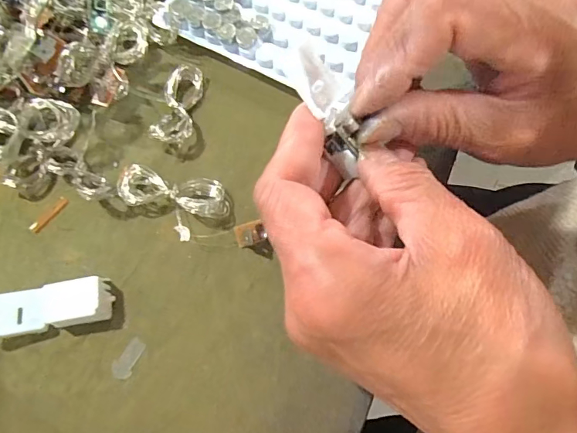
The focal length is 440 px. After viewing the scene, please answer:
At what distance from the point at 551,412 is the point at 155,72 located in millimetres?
235

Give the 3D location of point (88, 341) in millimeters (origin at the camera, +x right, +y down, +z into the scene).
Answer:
(-88, 55, 194)

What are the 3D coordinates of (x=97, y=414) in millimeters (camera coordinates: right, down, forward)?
(-79, 81, 182)

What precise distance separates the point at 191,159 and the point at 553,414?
0.181 metres

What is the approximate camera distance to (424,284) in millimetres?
129

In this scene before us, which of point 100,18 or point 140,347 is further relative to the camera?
point 100,18

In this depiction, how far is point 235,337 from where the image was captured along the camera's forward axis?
192 mm

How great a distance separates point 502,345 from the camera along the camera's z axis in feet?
0.392

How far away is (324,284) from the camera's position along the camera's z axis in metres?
0.124

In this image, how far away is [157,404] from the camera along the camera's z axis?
18.2cm

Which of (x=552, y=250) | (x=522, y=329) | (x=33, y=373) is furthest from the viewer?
(x=552, y=250)

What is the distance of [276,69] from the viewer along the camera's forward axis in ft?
0.787

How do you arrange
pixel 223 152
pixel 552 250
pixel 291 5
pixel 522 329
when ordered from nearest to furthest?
pixel 522 329, pixel 223 152, pixel 291 5, pixel 552 250

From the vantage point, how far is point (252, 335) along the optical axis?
0.630 ft

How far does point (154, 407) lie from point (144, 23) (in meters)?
0.199

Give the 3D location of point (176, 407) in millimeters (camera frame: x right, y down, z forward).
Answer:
(-46, 78, 181)

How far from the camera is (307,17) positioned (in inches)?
9.86

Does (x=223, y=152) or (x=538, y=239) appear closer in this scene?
(x=223, y=152)

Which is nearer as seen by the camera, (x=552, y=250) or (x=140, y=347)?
(x=140, y=347)

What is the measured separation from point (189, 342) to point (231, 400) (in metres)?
0.030

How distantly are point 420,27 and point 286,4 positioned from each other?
0.139 m

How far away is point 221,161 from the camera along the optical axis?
22.3 cm

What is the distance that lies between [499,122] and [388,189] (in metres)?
0.054
